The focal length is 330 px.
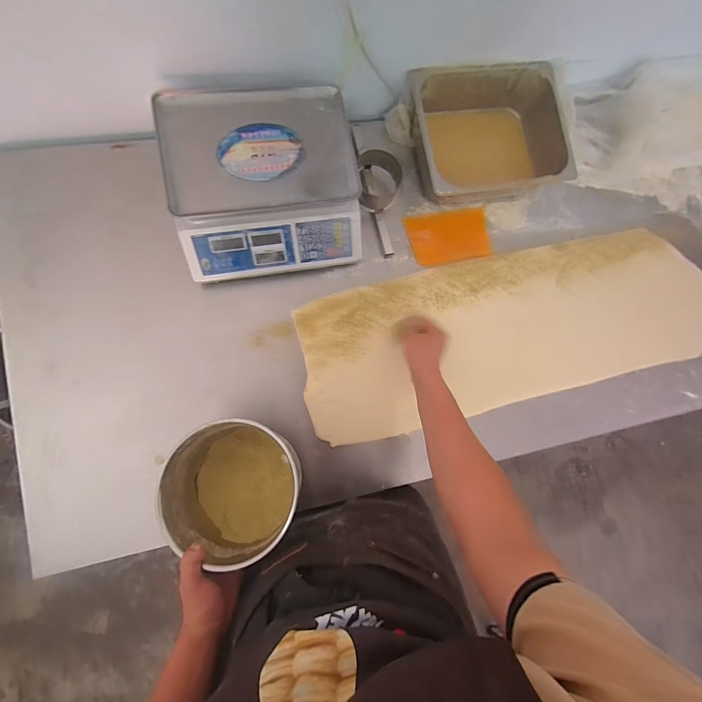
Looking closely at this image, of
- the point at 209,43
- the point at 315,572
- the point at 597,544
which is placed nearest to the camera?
the point at 315,572

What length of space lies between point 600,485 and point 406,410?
1.541 meters

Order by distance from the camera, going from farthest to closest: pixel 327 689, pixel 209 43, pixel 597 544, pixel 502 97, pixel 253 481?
pixel 597 544 → pixel 209 43 → pixel 502 97 → pixel 253 481 → pixel 327 689

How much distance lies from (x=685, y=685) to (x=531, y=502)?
158.1cm

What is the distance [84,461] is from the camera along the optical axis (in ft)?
2.057

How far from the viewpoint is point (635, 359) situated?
0.803 m

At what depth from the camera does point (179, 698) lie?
37.7 cm

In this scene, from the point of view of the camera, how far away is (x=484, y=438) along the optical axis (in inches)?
29.56

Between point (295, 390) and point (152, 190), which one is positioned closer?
point (152, 190)

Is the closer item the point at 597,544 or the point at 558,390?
the point at 558,390

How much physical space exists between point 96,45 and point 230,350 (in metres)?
1.429

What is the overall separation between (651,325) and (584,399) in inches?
10.87

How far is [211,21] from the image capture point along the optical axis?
131.1cm

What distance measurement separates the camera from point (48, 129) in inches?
51.69

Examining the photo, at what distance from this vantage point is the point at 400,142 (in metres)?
0.754

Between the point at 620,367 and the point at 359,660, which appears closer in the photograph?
the point at 359,660

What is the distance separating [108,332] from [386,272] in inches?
23.17

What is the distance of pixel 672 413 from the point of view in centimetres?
78.0

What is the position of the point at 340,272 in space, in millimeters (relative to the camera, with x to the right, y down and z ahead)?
(-23, -170, 717)

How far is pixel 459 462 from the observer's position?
0.456 metres

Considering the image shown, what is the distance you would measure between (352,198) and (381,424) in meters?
0.450

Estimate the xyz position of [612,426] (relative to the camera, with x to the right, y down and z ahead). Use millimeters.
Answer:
(605, 174, 766)

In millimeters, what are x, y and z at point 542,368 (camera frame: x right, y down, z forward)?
(464, 43, 800)
